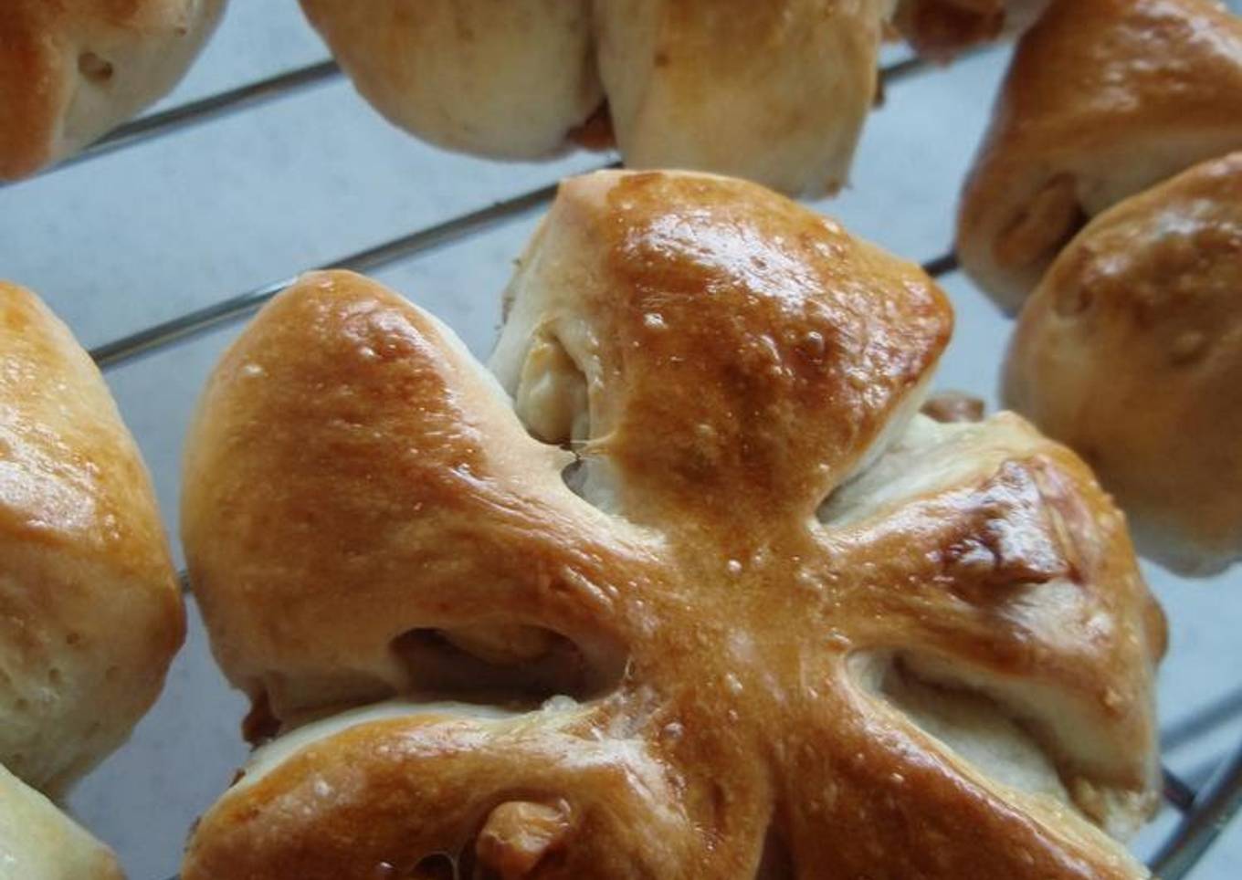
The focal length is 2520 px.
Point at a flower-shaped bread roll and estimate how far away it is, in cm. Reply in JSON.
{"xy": [658, 575], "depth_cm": 24.0}
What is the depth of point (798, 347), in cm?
25.1
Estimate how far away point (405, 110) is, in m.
0.294
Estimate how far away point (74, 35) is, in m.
0.266
